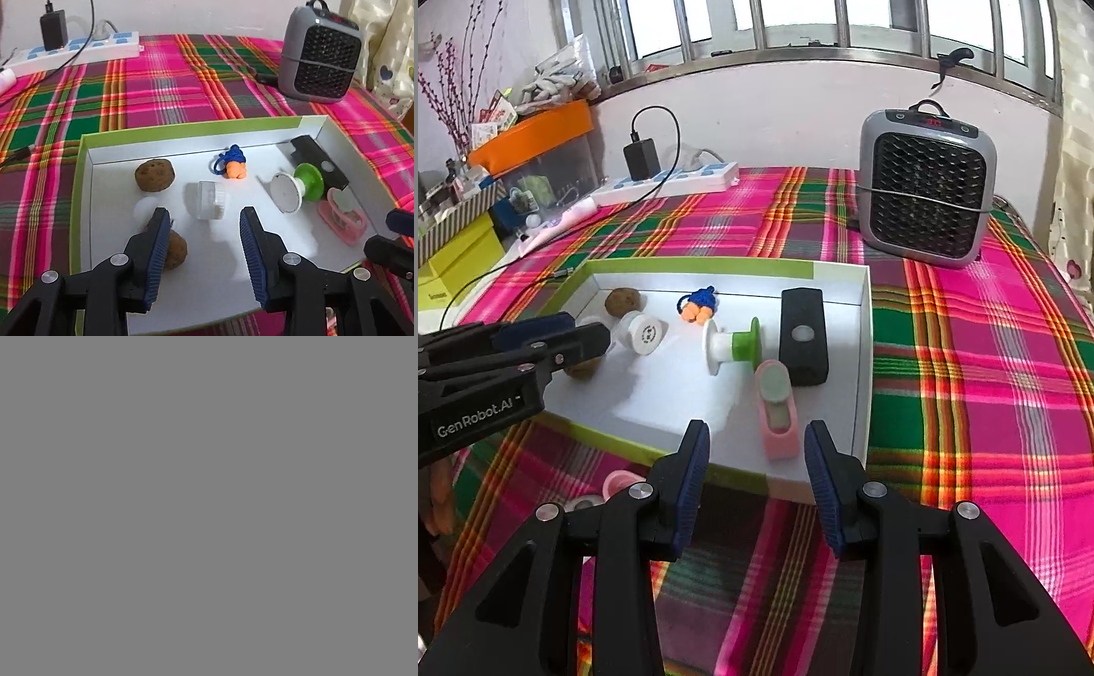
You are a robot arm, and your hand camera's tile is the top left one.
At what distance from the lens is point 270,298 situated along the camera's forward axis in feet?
0.219

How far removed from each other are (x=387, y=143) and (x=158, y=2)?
513 mm

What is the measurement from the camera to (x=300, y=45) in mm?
244

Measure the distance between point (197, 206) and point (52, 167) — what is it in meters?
0.135

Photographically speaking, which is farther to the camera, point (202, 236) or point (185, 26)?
point (185, 26)

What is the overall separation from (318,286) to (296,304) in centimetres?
1.2

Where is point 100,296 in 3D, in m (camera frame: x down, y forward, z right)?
(0.040, 0.060, -0.032)

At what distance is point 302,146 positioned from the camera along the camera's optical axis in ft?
0.676

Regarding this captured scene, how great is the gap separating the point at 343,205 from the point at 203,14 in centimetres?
49.8

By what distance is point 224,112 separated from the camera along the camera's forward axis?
0.866 ft

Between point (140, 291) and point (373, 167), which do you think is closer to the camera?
point (140, 291)

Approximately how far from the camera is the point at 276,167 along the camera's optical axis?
0.214 meters

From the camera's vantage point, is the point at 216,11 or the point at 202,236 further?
the point at 216,11

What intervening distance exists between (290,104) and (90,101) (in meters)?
0.256

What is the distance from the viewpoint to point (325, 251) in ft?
0.532

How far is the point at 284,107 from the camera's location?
0.946 feet

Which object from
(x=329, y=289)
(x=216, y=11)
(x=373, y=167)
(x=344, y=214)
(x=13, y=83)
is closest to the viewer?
(x=329, y=289)

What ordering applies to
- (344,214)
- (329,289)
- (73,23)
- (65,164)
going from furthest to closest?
(73,23) → (65,164) → (344,214) → (329,289)

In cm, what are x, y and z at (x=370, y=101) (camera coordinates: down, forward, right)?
(-12.2, 36.1, 31.3)

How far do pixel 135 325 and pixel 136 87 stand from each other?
10.23 inches

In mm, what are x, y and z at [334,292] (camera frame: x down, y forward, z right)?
(44, 65, 44)

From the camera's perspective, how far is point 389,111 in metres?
0.351

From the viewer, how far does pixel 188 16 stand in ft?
1.509
